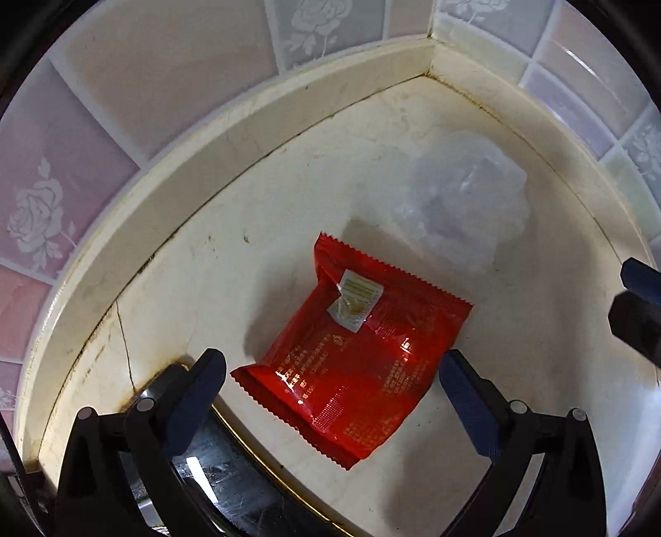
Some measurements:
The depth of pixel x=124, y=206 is 103 millimetres.
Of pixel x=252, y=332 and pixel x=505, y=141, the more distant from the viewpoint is pixel x=505, y=141.
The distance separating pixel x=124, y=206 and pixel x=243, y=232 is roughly 74 millimetres.
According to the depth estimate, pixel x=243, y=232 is 141 millimetres from the camera.
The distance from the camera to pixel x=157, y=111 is 83 millimetres.
